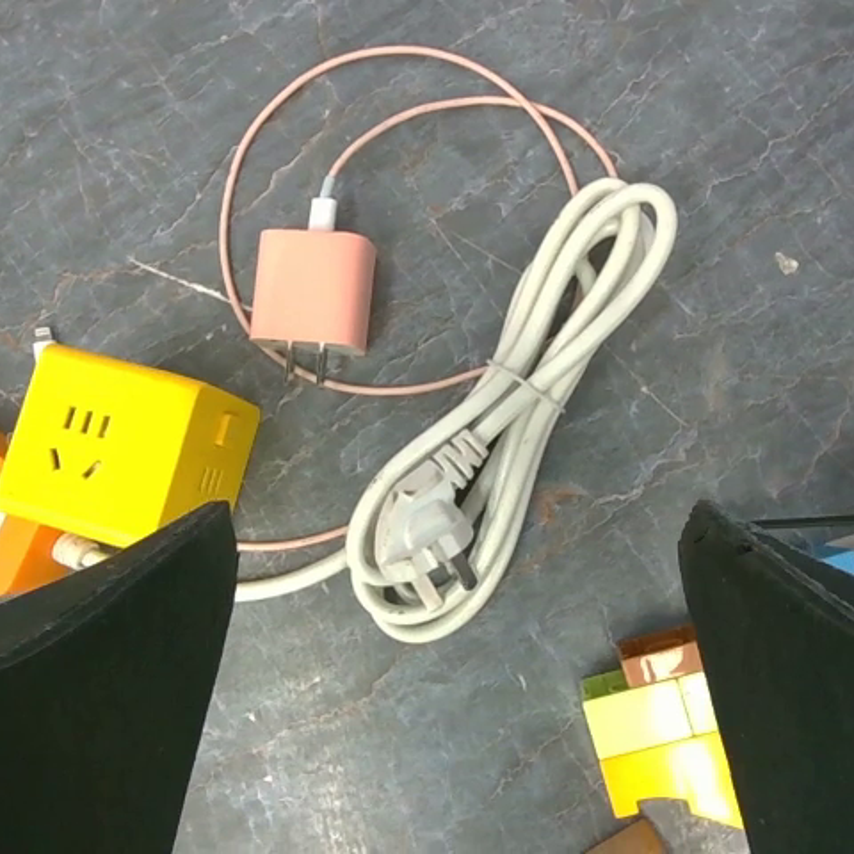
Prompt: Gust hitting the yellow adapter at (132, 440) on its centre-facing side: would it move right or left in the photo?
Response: left

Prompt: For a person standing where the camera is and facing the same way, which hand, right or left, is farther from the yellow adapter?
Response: right

